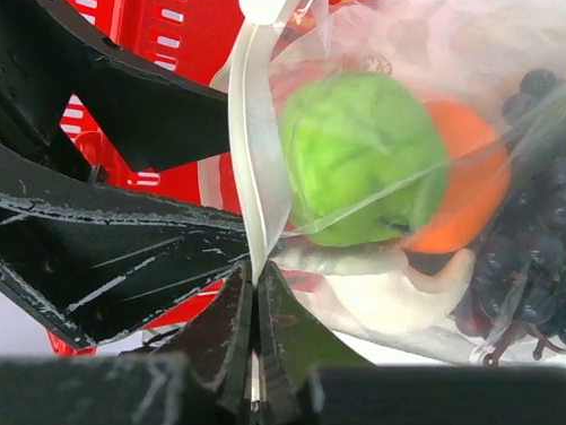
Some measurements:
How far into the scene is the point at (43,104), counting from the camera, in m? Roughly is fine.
0.18 metres
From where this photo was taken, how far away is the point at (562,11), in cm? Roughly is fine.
30 centimetres
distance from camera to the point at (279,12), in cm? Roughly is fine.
15 centimetres
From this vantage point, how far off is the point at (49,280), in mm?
152 millimetres
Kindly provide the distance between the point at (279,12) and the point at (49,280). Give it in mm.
112 millimetres
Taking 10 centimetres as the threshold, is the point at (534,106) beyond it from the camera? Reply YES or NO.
YES
